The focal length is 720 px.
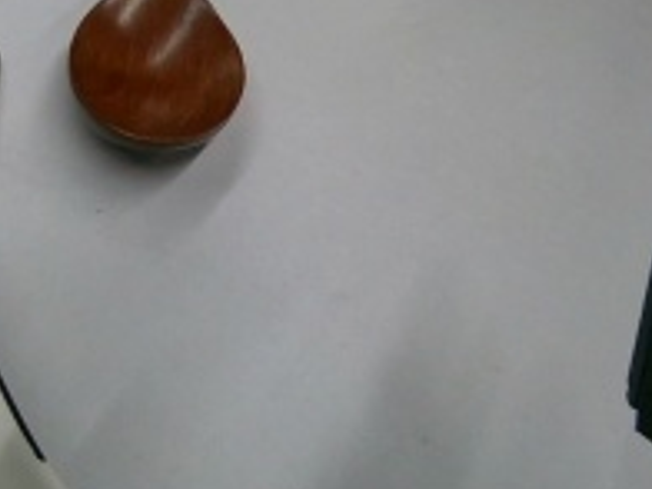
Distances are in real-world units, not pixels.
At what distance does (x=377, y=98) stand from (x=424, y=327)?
7.0 centimetres

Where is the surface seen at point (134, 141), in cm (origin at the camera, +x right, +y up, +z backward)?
(-4.2, 2.3, -15.4)

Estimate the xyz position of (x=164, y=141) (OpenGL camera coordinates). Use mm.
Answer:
(-35, 23, -154)

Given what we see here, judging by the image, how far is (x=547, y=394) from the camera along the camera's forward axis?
15.6 centimetres

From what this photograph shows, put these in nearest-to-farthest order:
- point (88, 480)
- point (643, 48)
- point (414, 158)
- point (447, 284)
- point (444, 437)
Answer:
point (88, 480) < point (444, 437) < point (447, 284) < point (414, 158) < point (643, 48)

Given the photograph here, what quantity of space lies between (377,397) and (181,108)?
75mm

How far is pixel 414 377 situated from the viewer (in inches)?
5.93

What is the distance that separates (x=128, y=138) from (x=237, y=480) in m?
0.075

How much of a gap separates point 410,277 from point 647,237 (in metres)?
0.065

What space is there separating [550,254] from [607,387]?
33mm

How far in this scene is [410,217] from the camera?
0.575 ft

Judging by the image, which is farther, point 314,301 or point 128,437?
point 314,301

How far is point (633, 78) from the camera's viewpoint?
229 millimetres

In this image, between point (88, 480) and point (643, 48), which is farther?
point (643, 48)

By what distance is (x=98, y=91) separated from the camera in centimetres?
15.7

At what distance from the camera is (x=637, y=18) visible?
250 mm

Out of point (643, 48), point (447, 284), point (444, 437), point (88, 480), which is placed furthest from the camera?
point (643, 48)

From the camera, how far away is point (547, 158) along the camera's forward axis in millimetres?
199

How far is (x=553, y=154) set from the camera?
0.200m

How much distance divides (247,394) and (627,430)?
0.251 feet

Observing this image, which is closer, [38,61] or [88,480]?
[88,480]

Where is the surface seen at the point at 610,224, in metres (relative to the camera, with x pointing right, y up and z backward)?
(0.069, 0.005, -0.190)

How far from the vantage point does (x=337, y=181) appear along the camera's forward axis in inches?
6.94
